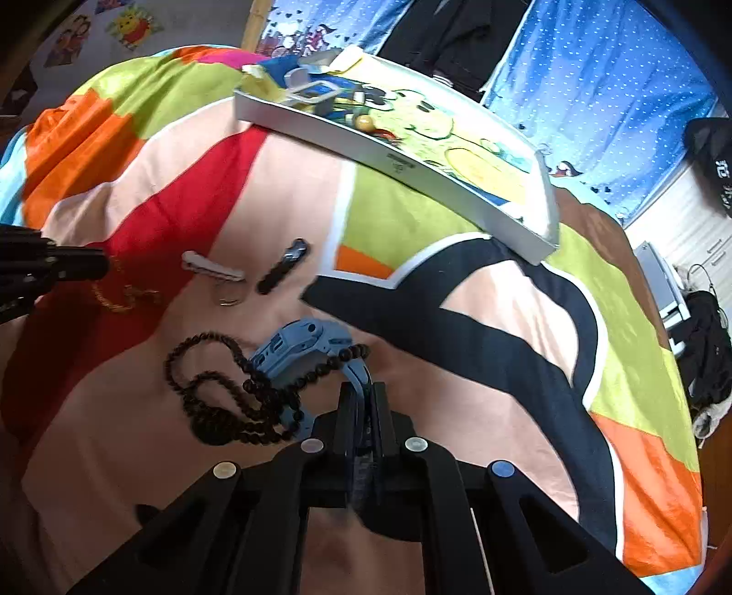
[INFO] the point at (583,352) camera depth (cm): 23.6
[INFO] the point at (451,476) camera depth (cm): 6.3
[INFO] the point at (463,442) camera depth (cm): 18.9
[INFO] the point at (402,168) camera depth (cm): 20.8
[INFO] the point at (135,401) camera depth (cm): 12.2
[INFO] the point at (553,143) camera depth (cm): 61.5
